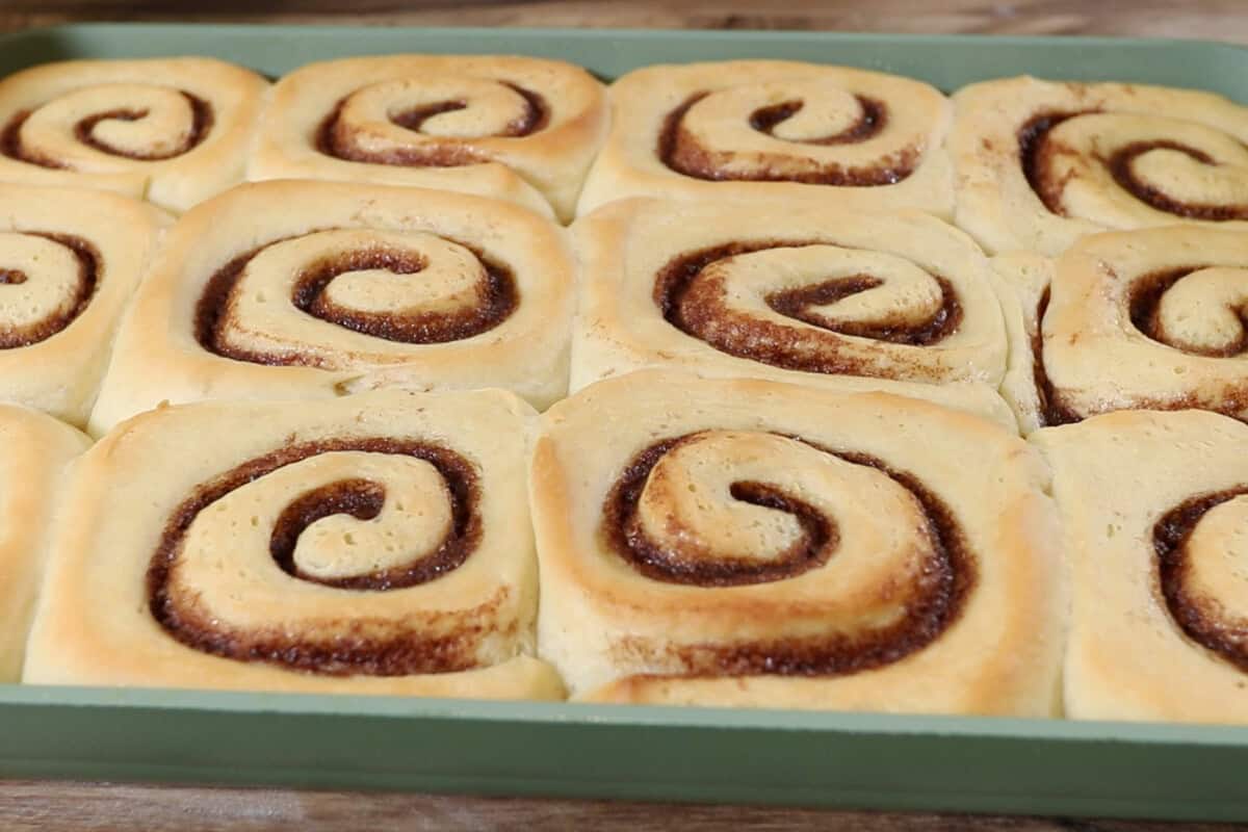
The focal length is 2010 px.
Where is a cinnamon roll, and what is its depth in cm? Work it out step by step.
Pixel: (301, 551)
Edge pixels: (50, 570), (529, 537)
Apparent size = sqrt((529 - 50)^2 + (570 - 537)^2) = 480 px
Physical size: about 8.5 cm
Distance from the camera = focal length * physical size / apparent size = 2010 * 8.5 / 480 = 35.6 cm
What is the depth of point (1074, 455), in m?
0.38
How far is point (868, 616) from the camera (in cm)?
34.2
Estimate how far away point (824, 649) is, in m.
0.34
